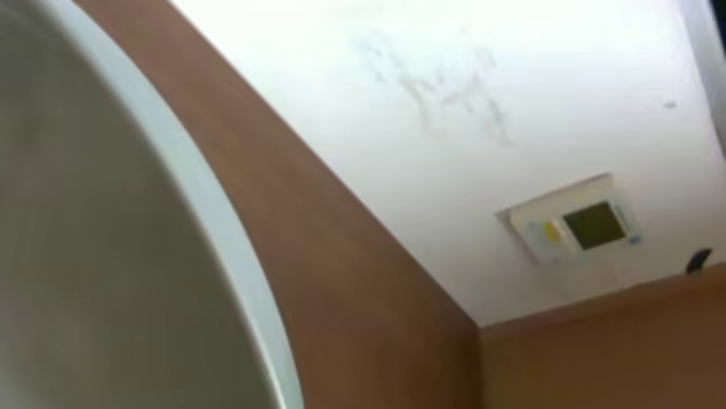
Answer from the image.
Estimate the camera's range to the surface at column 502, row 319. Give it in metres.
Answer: 0.961 metres.
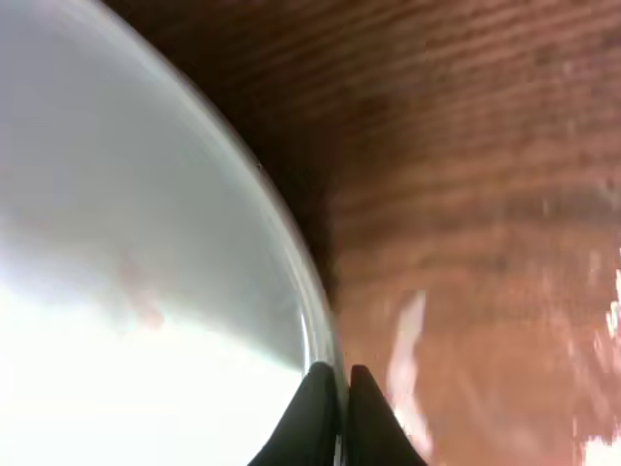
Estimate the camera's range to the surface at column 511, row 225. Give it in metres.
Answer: 0.086 metres.
